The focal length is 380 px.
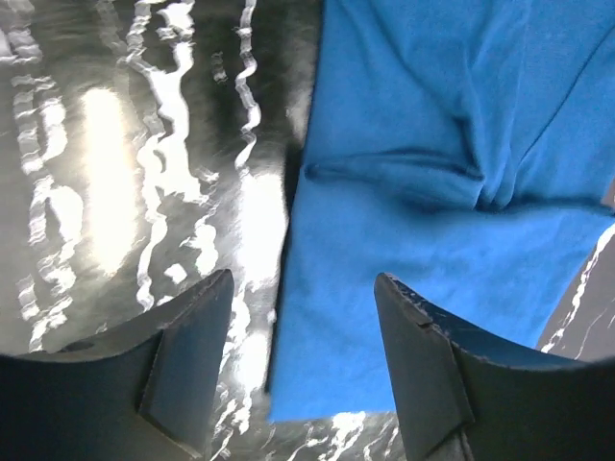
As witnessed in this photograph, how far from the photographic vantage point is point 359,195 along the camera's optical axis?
0.209m

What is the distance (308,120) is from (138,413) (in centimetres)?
16.1

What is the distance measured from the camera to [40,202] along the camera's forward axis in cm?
18.5

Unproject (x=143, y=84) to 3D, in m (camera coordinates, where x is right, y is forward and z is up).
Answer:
(-0.076, 0.172, 0.069)

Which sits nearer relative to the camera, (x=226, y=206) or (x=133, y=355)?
(x=133, y=355)

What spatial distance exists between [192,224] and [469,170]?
0.158 metres

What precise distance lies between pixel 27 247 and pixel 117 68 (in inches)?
4.14

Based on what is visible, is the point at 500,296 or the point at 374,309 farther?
the point at 500,296

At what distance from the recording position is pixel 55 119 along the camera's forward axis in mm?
170

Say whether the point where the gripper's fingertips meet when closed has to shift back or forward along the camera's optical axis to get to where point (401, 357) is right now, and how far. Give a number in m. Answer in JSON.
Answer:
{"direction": "back", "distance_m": 0.037}

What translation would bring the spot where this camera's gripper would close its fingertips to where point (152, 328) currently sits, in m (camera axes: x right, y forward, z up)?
(-0.035, -0.061, -0.003)

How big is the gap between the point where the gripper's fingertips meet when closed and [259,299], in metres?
0.100

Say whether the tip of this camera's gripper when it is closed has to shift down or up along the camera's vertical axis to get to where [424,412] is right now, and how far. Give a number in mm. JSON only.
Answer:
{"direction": "down", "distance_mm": 23}

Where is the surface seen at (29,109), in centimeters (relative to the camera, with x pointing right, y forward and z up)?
(-12.5, 16.6, 5.6)

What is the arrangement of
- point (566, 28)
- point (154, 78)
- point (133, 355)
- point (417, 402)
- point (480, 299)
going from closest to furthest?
point (133, 355)
point (417, 402)
point (154, 78)
point (566, 28)
point (480, 299)

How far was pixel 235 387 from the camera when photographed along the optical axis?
0.895ft

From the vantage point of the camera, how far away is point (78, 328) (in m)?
0.222

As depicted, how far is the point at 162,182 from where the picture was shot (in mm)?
194

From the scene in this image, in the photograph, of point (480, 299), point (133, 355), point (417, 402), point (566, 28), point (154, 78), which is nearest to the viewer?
point (133, 355)

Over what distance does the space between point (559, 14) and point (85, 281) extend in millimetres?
290

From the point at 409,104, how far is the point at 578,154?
0.122 meters

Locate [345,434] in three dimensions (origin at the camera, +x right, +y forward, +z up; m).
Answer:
(0.032, 0.329, -0.178)

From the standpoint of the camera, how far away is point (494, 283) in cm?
26.4

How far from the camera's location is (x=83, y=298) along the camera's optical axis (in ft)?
0.700

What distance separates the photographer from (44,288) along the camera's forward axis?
0.674ft

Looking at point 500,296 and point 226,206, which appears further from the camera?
point 500,296

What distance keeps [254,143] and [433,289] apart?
0.149m
